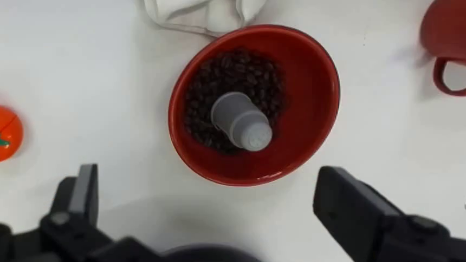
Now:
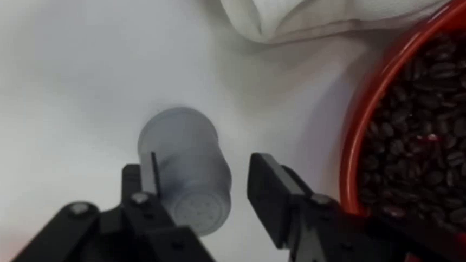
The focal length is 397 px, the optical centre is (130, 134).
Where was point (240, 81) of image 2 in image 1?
[145, 42]
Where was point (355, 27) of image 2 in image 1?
[206, 32]
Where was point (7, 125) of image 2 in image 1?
[10, 24]
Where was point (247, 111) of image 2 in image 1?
[144, 59]
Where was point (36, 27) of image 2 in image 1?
out of view
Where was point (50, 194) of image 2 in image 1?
[22, 73]
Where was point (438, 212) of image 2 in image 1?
[220, 139]
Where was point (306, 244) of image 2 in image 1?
on the gripper
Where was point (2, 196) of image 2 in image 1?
out of view
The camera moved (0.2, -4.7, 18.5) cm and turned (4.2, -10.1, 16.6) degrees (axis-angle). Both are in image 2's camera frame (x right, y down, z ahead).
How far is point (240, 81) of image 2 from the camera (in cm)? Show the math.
In image 1: (145, 42)
Lens distortion: small
Corrected for the turn = (145, 42) rotated by (-4.2, 10.1, -16.6) degrees = (191, 60)
Parallax in x = 191 − 240 = -49 px
Pixels from centre = 191 − 130 = 61 px
Depth = (focal length × move right − pixels from centre × move ahead) / parallax = (397 × 0.2 − 61 × 18.5) / (-49) = (79.4 − 1128.5) / (-49) = -1049.1 / (-49) = 21.4 cm
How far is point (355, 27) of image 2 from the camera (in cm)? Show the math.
In image 1: (206, 32)
Lens distortion: small
Corrected for the turn = (206, 32) rotated by (-4.2, 10.1, -16.6) degrees = (249, 30)
Parallax in x = 249 − 355 = -106 px
Pixels from centre = 249 − 130 = 119 px
Depth = (focal length × move right − pixels from centre × move ahead) / parallax = (397 × 0.2 − 119 × 18.5) / (-106) = (79.4 − 2201.5) / (-106) = -2122.1 / (-106) = 20.0 cm
